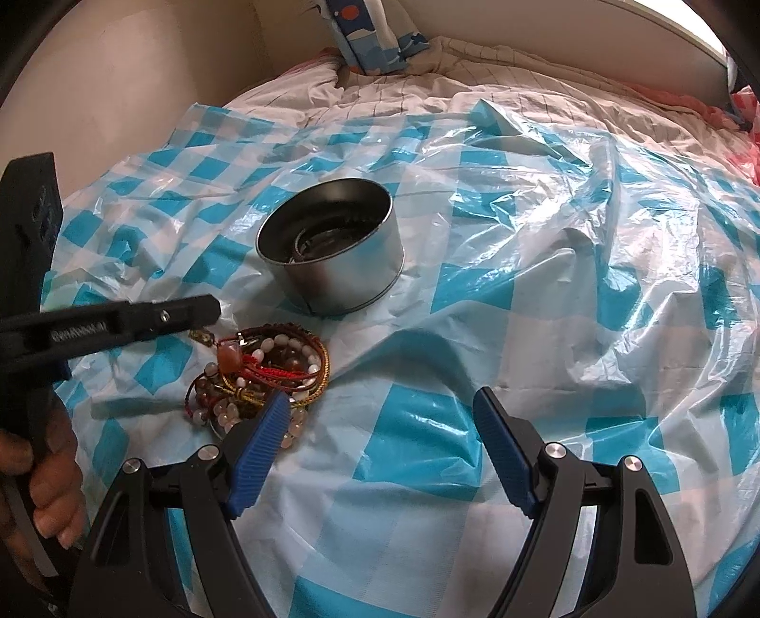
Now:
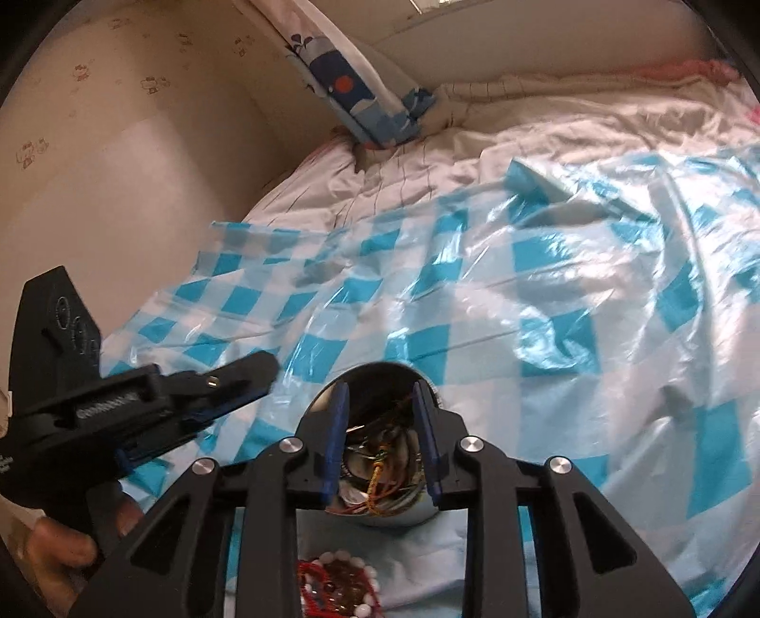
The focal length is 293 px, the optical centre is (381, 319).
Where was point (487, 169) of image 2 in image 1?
[455, 105]
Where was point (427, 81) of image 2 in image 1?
[427, 29]
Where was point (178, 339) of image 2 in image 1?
[144, 193]
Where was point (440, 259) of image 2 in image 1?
[398, 151]
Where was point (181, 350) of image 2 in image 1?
[146, 202]
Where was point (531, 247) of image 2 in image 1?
[476, 155]
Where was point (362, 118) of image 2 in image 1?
[356, 44]
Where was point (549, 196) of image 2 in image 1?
[503, 130]
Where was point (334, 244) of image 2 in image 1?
[304, 136]
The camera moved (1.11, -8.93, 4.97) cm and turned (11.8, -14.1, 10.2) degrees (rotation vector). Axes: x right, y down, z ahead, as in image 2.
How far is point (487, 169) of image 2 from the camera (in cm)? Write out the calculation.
Match in image 1: (455, 105)
Lens distortion: too large to triangulate
Depth: about 40.8 cm
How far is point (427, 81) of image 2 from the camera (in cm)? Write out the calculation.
Match in image 1: (427, 29)
Lens distortion: too large to triangulate
Depth: about 68.4 cm
